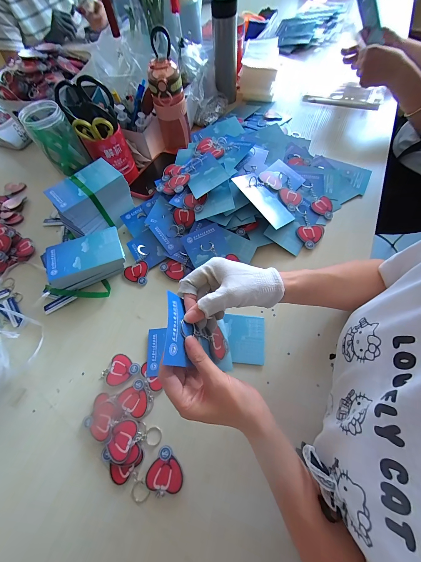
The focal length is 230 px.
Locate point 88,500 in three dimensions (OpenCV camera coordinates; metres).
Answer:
(-0.164, 0.296, 0.316)

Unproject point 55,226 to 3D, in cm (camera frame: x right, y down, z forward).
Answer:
(-36.9, -13.1, 56.0)

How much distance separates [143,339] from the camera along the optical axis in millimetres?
415

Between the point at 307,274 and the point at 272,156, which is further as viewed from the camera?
the point at 272,156

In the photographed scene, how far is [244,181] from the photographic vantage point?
0.474 m

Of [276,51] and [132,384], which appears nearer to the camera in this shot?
[132,384]

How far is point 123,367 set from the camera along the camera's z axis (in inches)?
15.57

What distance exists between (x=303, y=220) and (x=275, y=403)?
0.354m

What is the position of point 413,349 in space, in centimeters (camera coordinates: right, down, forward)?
(18.4, 6.2, 21.3)

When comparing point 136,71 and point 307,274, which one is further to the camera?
point 136,71

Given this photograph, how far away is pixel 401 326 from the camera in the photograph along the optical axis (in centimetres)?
22.8

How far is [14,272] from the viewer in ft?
1.657

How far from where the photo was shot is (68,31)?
3.113 feet

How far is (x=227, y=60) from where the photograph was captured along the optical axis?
0.699 meters

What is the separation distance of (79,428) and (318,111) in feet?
3.209

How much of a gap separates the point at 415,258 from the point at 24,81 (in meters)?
0.860

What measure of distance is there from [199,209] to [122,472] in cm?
44.5

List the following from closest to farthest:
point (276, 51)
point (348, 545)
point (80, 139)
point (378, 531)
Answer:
point (378, 531) → point (348, 545) → point (80, 139) → point (276, 51)

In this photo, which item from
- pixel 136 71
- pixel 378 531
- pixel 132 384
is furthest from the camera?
pixel 136 71

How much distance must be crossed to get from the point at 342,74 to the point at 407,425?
3.512 feet

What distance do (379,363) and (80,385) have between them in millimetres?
426

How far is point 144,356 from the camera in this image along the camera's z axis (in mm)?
402

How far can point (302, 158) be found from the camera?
56.9 centimetres
